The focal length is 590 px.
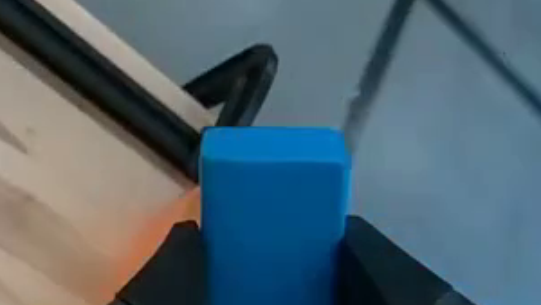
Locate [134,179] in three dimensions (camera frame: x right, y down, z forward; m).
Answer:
(-0.081, 0.016, 0.339)

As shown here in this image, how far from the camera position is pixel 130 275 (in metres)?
0.323

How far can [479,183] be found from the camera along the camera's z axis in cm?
192.6

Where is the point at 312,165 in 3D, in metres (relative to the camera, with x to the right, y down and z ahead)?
(0.006, 0.002, 0.097)

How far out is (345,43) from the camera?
67.02 inches

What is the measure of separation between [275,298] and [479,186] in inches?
75.92

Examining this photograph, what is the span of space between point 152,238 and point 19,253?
0.250ft

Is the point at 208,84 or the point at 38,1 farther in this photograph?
the point at 208,84

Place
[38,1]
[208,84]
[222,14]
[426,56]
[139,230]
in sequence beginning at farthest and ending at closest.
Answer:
[426,56], [222,14], [208,84], [139,230], [38,1]

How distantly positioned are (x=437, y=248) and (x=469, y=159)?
0.336 metres

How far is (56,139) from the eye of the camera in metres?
0.315

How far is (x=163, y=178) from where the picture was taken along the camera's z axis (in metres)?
0.351

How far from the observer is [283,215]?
3.88 inches

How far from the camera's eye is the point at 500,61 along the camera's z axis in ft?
7.021

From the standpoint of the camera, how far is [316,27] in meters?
1.648

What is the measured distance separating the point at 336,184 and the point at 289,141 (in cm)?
1.1

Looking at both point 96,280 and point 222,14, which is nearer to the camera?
point 96,280

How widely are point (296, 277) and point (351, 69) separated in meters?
1.629

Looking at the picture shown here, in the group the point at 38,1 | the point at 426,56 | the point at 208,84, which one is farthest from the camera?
the point at 426,56

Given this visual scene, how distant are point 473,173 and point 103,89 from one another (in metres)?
1.752

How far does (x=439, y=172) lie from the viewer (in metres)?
1.825

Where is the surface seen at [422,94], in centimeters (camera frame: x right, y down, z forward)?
(45.1, -17.5, 185.5)
